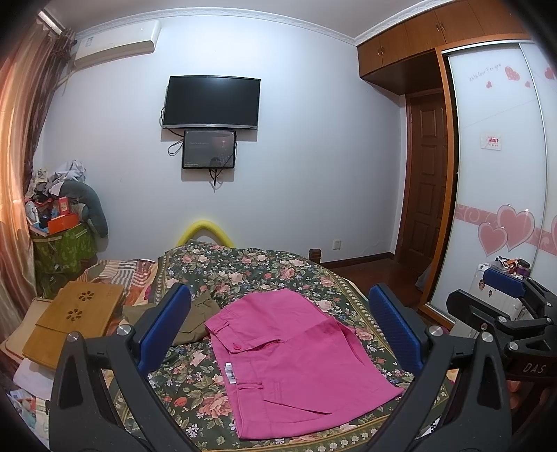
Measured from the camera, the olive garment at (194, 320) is 0.57 metres away.
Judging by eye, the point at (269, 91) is 1.54 metres from the camera.
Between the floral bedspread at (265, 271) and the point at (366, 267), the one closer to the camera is the floral bedspread at (265, 271).
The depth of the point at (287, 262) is 0.89 metres.
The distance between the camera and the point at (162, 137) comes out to 1.37 metres.
